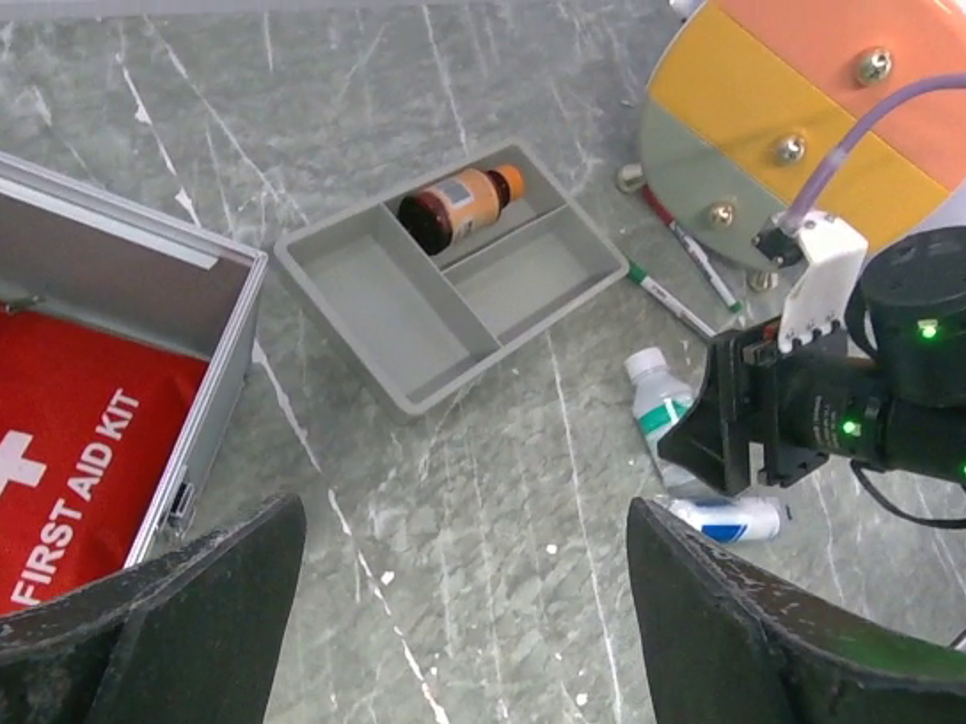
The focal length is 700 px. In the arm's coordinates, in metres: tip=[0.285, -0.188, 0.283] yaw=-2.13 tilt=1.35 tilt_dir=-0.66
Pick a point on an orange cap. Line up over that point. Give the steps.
Orange cap: pixel (512, 173)
Spot straight below the gripper: (313, 670)
Offset right in the image ≈ 0.101 m
Offset up in the image ≈ 0.363 m
Image right, in the arm's axes = (cos(yaw), sin(yaw)) = (cos(-2.13), sin(-2.13)) = (-0.531, -0.848)
Image up, in the arm's axes = (-sin(yaw), cos(yaw)) = (0.848, -0.531)
Move = offset right × image right + offset up × image up = 0.101 × (-0.531, -0.848) + 0.363 × (0.848, -0.531) = (0.254, -0.278) m
Target = tip + move = (0.285, -0.188) + (0.254, -0.278) = (0.539, -0.466) m
Length of the move = √(0.254² + (-0.278)²) = 0.377 m
Lined up to begin with (within 0.02 m)? 0.377 ≥ 0.02, so no
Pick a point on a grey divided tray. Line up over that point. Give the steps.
Grey divided tray: pixel (419, 320)
Spot straight below the gripper: (313, 670)
Offset right in the image ≈ 0.045 m
Offset up in the image ≈ 0.237 m
Image right, in the arm's axes = (cos(yaw), sin(yaw)) = (cos(-2.13), sin(-2.13)) = (-0.531, -0.848)
Image up, in the arm's axes = (-sin(yaw), cos(yaw)) = (0.848, -0.531)
Move = offset right × image right + offset up × image up = 0.045 × (-0.531, -0.848) + 0.237 × (0.848, -0.531) = (0.177, -0.164) m
Target = tip + move = (0.285, -0.188) + (0.177, -0.164) = (0.462, -0.352) m
Length of the move = √(0.177² + (-0.164)²) = 0.241 m
Lined up to begin with (within 0.02 m)? 0.241 ≥ 0.02, so no
